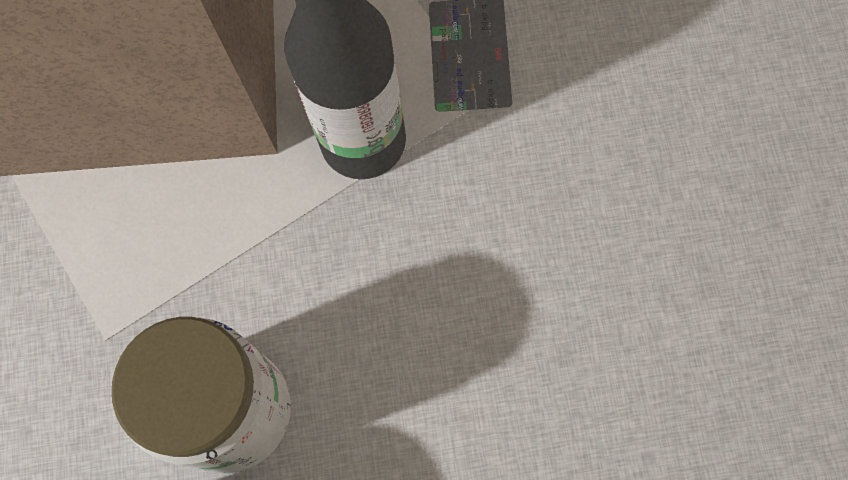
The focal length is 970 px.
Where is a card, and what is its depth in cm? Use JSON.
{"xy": [469, 55], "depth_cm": 68.4}
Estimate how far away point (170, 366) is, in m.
0.51
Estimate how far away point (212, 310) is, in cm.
64.1
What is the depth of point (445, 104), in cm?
67.4
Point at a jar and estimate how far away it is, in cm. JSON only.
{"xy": [200, 396], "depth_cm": 50.8}
